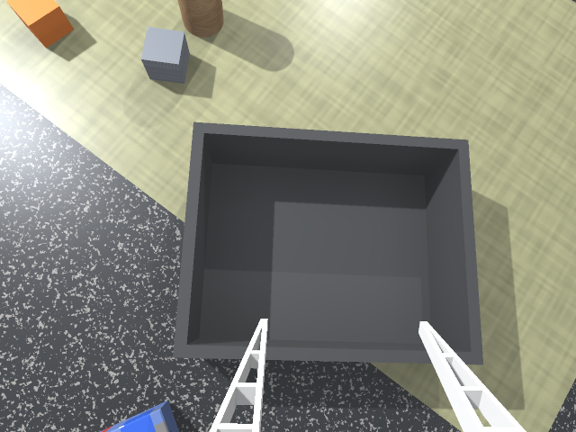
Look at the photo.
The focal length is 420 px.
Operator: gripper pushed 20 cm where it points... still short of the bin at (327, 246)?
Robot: no
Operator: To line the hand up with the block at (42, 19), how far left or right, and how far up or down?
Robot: The move is 18.8 cm left and 12.0 cm up.
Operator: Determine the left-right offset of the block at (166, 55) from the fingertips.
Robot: Probably 10.4 cm left.
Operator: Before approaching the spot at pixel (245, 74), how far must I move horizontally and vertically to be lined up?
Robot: Just 5.3 cm left and 8.4 cm up.
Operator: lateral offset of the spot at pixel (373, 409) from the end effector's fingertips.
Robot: For the spot at pixel (373, 409): 3.5 cm right.
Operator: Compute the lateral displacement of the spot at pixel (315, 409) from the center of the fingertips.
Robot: Around 0.3 cm left.
